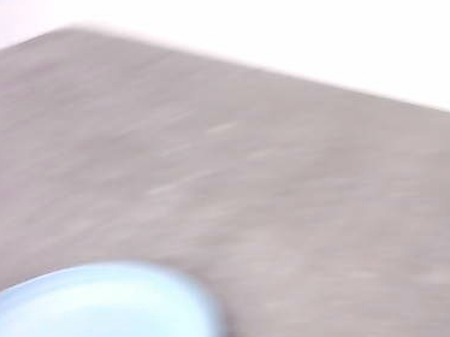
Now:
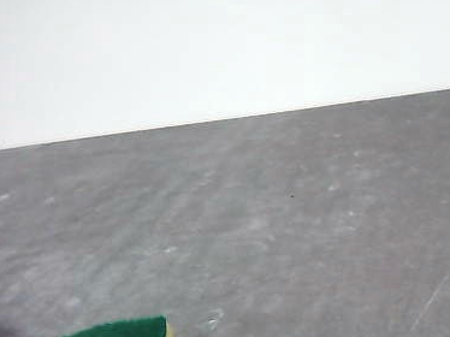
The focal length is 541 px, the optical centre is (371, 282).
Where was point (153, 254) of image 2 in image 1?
[345, 275]
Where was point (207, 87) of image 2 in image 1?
[418, 72]
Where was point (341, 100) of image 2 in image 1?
out of view
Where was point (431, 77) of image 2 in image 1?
out of view
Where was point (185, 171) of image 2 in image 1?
[380, 171]
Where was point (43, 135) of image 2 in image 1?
[250, 61]
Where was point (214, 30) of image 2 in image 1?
[448, 24]
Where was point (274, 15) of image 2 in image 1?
out of view
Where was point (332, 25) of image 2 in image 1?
out of view
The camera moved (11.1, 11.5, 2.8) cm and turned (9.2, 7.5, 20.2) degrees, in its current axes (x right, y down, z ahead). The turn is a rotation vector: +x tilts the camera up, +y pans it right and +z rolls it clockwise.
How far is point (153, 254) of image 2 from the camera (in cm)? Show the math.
Match in image 1: (345, 275)
Lens distortion: small
Without the rotation = (345, 275) rotated by (-9.2, -7.5, -20.2) degrees = (288, 384)
Parallax in x = 288 - 153 = 135 px
Pixels from centre = 288 - 371 = -83 px
Depth = (focal length * move right - pixels from centre * move ahead) / parallax = (541 * 11.1 - (-83) * 2.8) / 135 = (6005.1 - (-232.4)) / 135 = 6237.5 / 135 = 46.2 cm
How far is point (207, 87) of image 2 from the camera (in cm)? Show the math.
Match in image 1: (418, 72)
Lens distortion: small
Without the rotation = (418, 72) rotated by (-9.2, -7.5, -20.2) degrees = (290, 173)
Parallax in y = 173 - 87 = 86 px
Pixels from centre = 173 - 282 = -109 px
Depth = (focal length * move down - pixels from centre * move ahead) / parallax = (541 * 11.5 - (-109) * 2.8) / 86 = (6221.5 - (-305.2)) / 86 = 6526.7 / 86 = 75.9 cm
